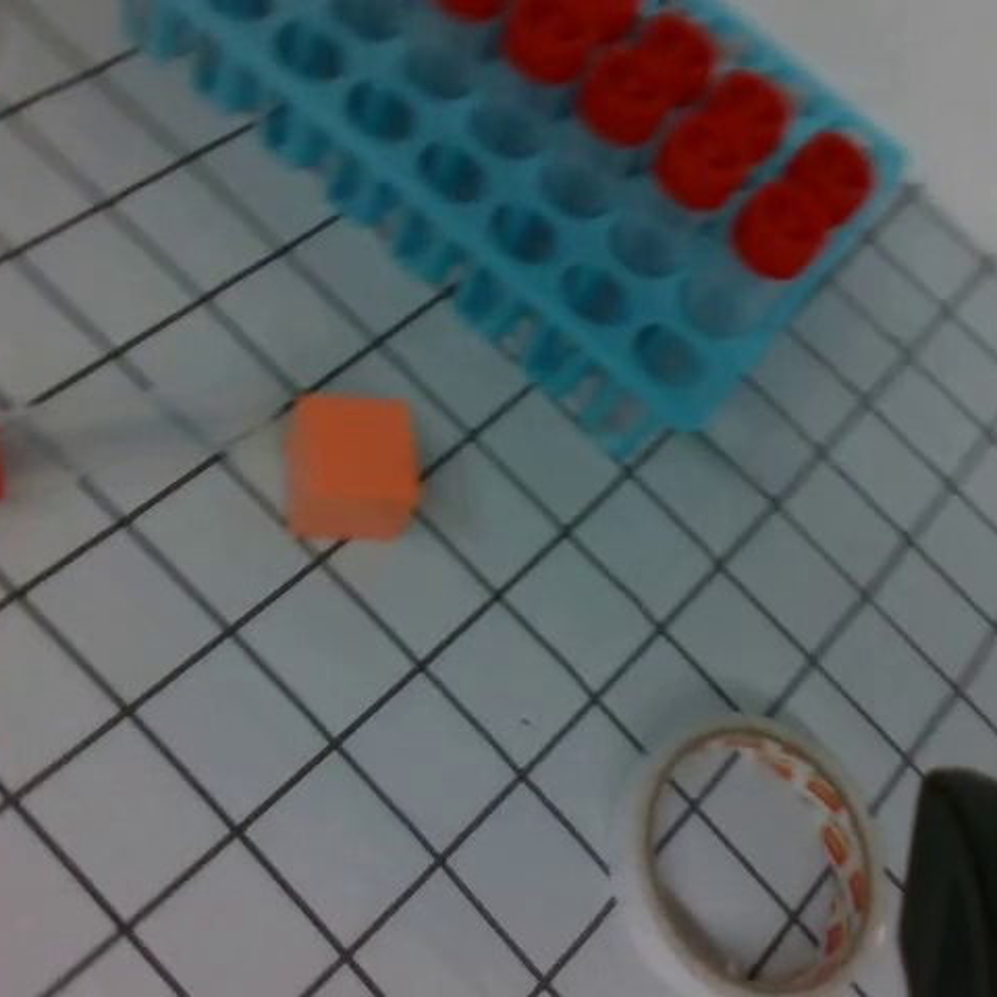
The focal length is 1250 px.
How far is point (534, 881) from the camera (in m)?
0.42
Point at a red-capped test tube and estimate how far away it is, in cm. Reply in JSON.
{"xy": [779, 229], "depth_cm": 44.9}
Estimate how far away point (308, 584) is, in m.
0.43
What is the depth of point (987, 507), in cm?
57.2
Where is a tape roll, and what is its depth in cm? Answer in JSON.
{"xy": [671, 944], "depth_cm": 40.8}
